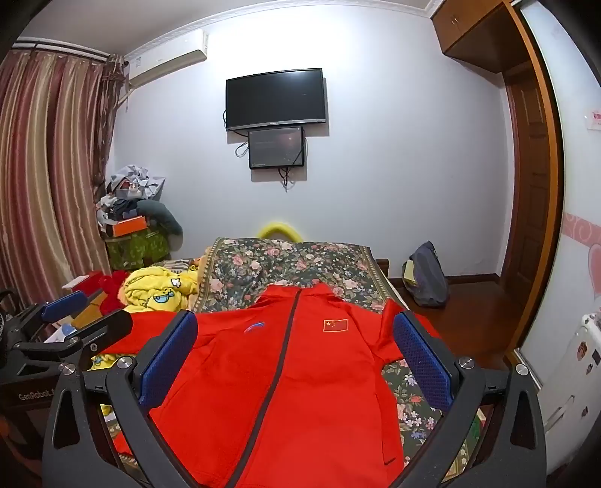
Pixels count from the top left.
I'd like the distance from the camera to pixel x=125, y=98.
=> 1.42 m.
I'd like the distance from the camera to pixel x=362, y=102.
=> 1.35 m.
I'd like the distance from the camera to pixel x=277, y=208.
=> 1.67 m.
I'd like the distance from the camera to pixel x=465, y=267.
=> 1.63 m.
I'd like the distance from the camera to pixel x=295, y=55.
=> 1.27 m.
